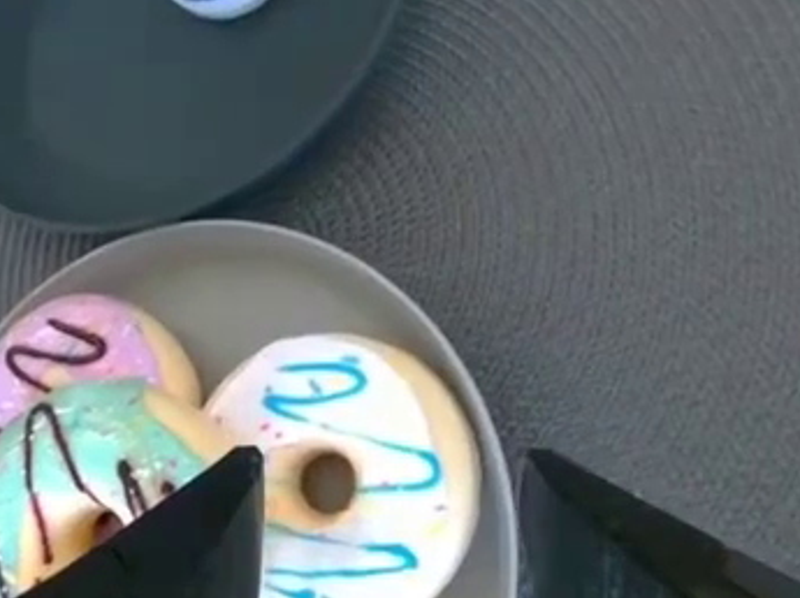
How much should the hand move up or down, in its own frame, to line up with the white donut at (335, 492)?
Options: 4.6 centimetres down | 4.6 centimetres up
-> 4.6 centimetres down
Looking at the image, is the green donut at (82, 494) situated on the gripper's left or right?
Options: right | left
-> left
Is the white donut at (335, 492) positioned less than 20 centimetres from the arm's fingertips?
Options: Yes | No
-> Yes
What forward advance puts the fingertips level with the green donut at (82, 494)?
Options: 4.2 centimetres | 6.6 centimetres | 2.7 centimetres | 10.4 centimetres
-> 6.6 centimetres
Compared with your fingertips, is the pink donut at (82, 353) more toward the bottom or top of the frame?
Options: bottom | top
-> top
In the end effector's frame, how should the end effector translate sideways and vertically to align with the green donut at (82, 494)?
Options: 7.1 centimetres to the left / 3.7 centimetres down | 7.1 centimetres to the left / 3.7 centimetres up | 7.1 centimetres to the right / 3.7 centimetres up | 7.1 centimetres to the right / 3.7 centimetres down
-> 7.1 centimetres to the left / 3.7 centimetres down
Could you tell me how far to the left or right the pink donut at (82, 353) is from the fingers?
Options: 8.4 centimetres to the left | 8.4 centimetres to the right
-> 8.4 centimetres to the left
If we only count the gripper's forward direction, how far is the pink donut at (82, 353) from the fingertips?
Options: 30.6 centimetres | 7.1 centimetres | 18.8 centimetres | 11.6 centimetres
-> 11.6 centimetres
